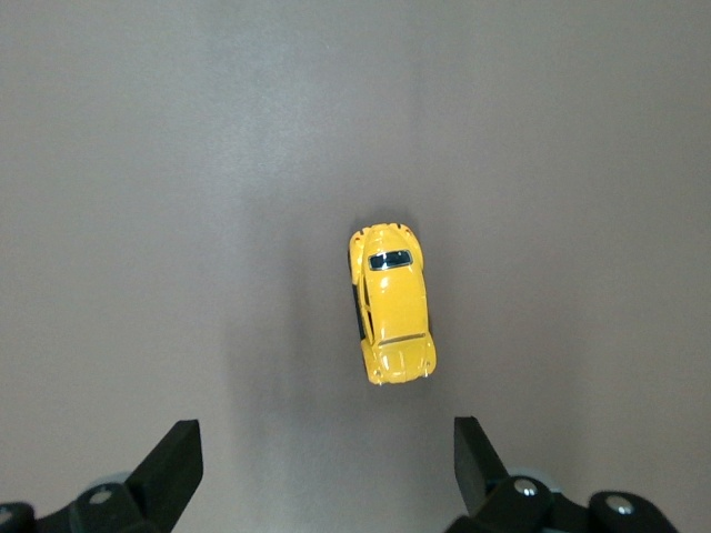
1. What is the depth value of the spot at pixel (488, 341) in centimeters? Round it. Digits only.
31
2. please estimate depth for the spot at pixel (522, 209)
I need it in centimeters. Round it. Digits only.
30
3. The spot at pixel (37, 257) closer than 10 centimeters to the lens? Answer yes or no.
no
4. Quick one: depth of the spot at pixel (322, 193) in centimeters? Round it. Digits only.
28
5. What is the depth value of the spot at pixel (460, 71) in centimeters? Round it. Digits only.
28
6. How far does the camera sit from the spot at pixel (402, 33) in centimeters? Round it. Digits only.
27
